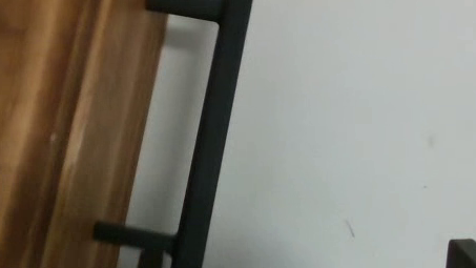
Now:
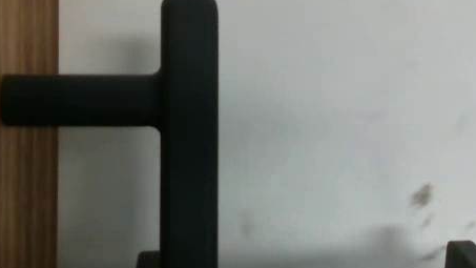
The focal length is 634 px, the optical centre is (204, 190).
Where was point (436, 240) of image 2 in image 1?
out of view
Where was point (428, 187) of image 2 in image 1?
out of view
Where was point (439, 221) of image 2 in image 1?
out of view
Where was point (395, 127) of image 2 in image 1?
out of view
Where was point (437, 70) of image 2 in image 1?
out of view
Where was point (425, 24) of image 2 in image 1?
out of view
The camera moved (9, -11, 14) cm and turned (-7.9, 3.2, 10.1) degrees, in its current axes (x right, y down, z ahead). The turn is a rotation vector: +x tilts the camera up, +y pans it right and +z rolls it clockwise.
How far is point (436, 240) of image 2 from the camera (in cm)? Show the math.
Same point in image 1: out of view, so can't triangulate
Depth by eye ≈ 21.3 cm
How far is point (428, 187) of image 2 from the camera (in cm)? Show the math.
Same point in image 1: out of view, so can't triangulate
Depth by eye ≈ 21.4 cm
